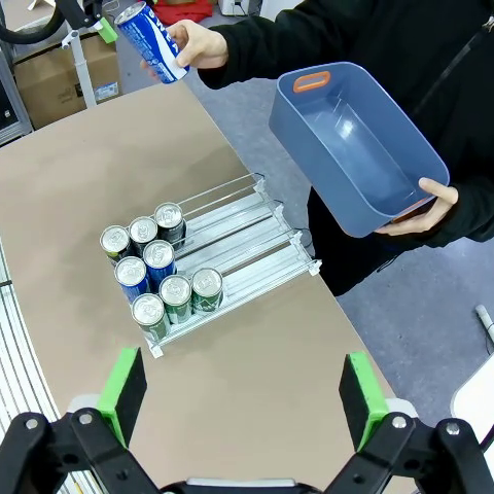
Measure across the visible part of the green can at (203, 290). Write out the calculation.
True span ≈ 4.8 cm
Opposite edges: (192, 290), (222, 290)
Span in the image = 222 - 192 = 30 px
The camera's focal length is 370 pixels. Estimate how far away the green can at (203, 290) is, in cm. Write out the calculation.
Depth = focal length × true span / span in the image = 370 × 4.8 / 30 = 59.2 cm
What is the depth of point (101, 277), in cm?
72.3
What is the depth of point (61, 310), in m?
0.685
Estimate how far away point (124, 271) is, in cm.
58.4
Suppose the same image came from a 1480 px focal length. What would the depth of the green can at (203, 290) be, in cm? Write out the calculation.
Depth = focal length × true span / span in the image = 1480 × 4.8 / 30 = 236.8 cm
